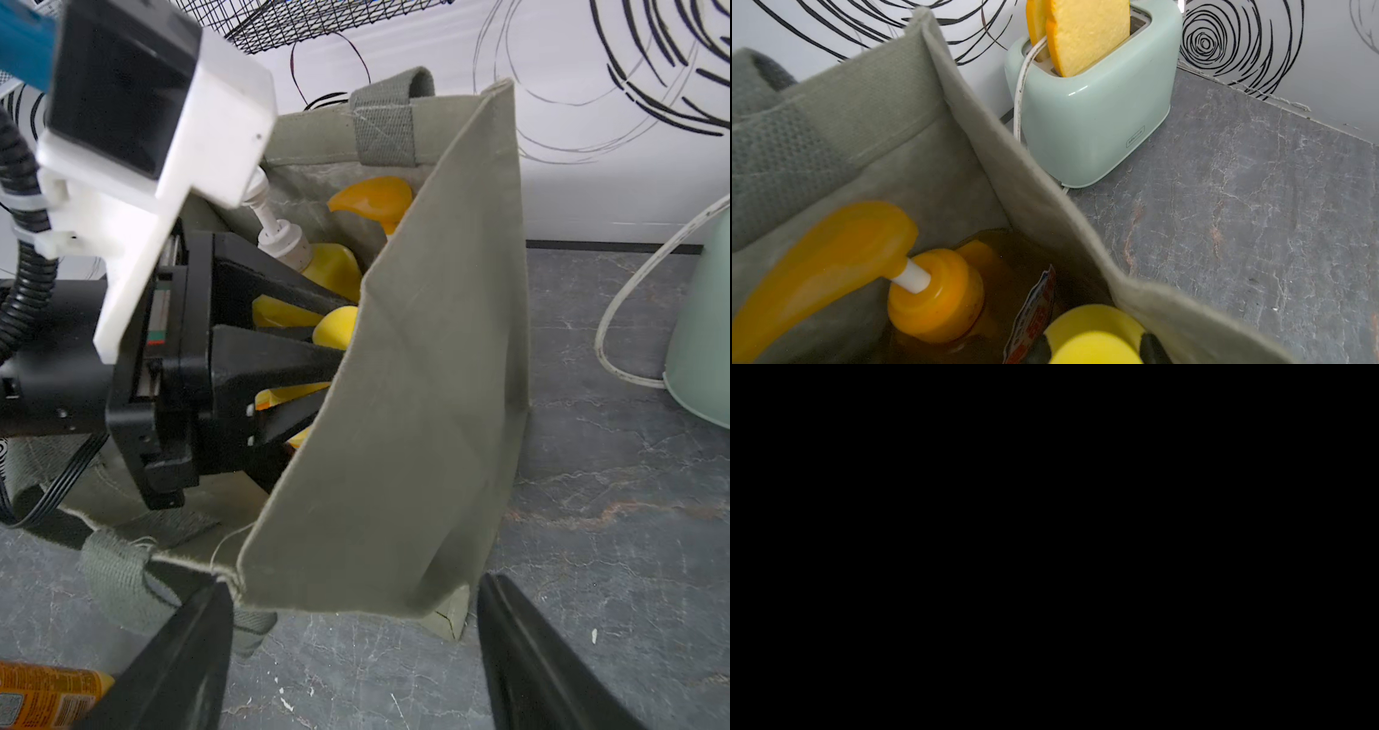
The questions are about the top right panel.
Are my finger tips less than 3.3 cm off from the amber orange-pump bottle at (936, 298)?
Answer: no
